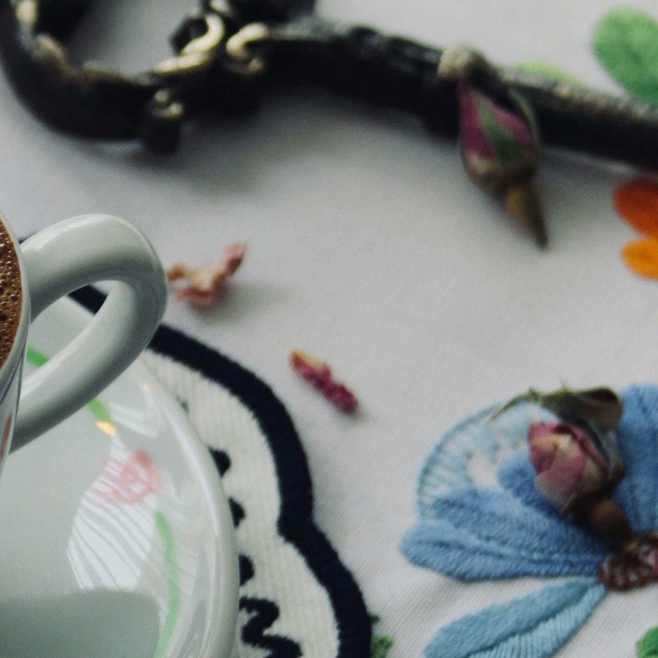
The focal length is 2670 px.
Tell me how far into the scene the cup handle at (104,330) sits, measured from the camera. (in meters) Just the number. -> 0.324
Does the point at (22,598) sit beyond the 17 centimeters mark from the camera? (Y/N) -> Y
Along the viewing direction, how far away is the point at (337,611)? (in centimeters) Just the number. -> 33.4
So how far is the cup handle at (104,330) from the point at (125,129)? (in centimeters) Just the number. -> 7.8
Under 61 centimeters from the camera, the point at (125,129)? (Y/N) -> Y
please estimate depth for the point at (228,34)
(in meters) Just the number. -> 0.403
